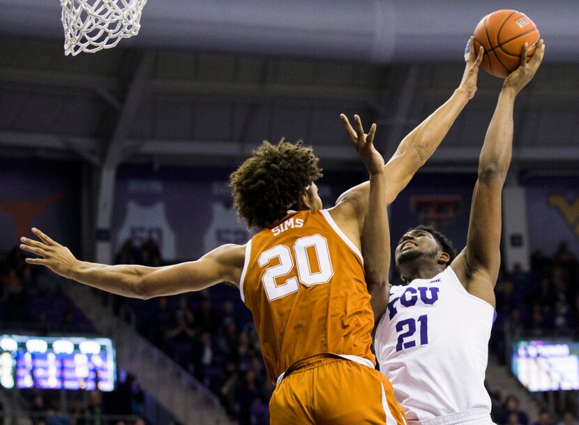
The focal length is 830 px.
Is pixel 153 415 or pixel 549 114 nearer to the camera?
pixel 153 415

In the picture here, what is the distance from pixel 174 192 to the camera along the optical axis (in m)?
20.9

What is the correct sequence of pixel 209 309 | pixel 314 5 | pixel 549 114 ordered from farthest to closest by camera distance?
1. pixel 549 114
2. pixel 209 309
3. pixel 314 5

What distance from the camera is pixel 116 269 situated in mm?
3885

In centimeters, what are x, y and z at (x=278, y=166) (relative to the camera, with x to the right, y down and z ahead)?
(-5, -20, 367)

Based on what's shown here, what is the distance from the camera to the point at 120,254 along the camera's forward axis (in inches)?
718

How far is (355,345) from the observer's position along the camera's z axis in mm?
3416

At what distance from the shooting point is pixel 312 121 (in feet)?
65.2

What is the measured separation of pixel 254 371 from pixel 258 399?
79 cm

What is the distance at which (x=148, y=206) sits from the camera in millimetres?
20531

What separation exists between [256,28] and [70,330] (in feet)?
21.5

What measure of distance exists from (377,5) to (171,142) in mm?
7243

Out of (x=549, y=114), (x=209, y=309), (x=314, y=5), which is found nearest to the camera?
(x=314, y=5)

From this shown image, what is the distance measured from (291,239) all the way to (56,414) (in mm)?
9914

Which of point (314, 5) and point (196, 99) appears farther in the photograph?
point (196, 99)

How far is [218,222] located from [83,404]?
27.0 ft

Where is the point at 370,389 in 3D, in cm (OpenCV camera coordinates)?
(32, 70, 332)

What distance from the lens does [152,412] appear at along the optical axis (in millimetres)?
14562

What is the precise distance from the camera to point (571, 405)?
15773 millimetres

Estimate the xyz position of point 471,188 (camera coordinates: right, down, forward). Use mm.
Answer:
(4767, -638, 21750)

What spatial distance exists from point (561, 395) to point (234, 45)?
919 cm

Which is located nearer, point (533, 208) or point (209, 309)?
point (209, 309)

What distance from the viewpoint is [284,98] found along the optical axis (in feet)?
62.4
